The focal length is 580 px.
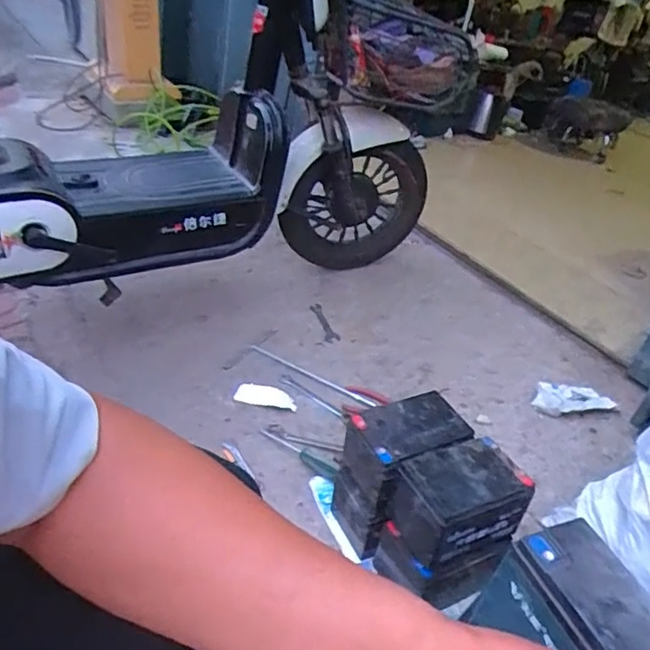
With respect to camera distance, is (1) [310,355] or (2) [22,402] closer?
(2) [22,402]

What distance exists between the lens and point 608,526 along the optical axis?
2.814 ft

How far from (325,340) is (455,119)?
1689mm

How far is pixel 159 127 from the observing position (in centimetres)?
201.7

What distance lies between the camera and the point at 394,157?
51.64 inches

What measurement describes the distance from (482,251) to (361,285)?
39.6cm

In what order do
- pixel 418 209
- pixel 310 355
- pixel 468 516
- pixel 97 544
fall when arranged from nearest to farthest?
1. pixel 97 544
2. pixel 468 516
3. pixel 310 355
4. pixel 418 209

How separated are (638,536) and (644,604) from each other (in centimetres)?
35.3

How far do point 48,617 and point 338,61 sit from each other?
3.586 feet

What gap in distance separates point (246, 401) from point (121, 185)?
46.9cm

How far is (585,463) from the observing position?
41.20 inches

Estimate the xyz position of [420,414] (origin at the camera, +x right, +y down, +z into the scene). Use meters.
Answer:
(0.134, 0.125, 0.806)

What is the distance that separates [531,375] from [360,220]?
1.802 ft

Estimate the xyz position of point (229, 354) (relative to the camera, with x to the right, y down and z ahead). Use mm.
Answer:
(-197, 60, 1188)

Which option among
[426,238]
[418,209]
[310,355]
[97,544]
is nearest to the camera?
[97,544]

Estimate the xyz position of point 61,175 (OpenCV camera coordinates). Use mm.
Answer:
(-470, -267, 1030)

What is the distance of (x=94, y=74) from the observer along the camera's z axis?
2.218 metres

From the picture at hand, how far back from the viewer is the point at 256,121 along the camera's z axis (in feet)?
3.543

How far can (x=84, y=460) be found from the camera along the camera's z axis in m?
0.305

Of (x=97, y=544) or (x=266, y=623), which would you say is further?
(x=97, y=544)

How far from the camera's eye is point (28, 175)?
2.970ft

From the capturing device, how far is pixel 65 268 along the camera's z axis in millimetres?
971

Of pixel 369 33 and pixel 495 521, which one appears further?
pixel 369 33
